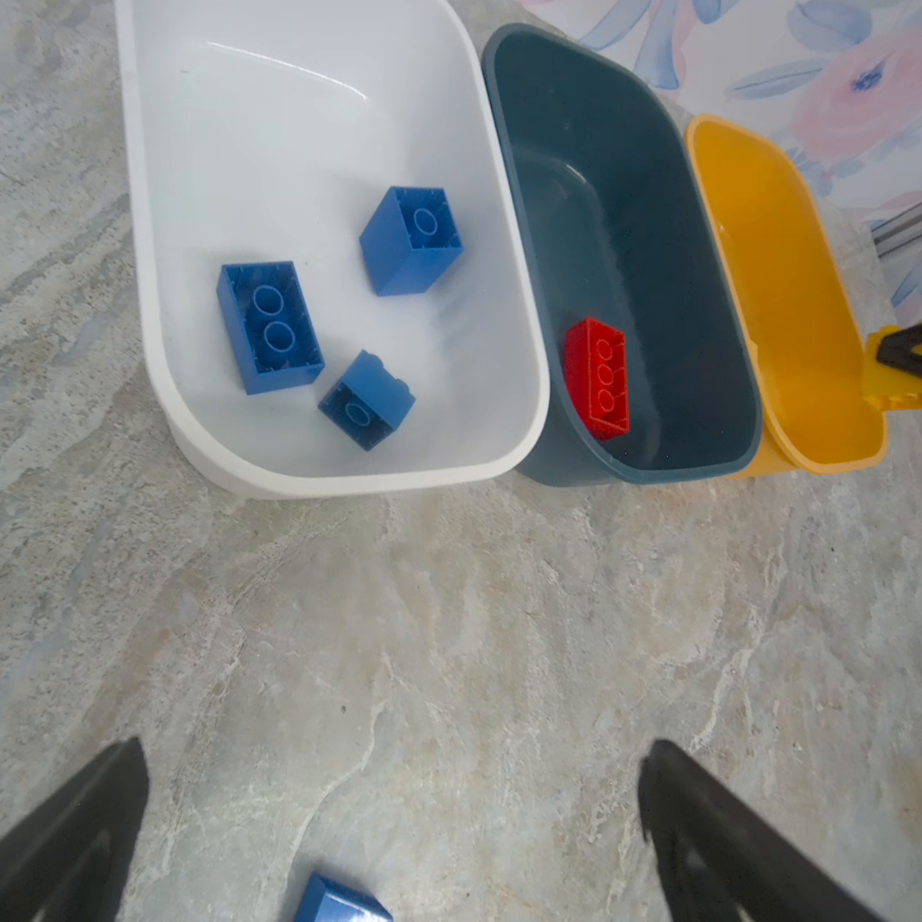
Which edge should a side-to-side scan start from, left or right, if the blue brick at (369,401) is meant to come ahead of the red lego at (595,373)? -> Left
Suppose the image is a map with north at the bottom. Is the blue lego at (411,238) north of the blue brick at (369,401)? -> No
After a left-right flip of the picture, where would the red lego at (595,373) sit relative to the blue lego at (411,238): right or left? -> Left
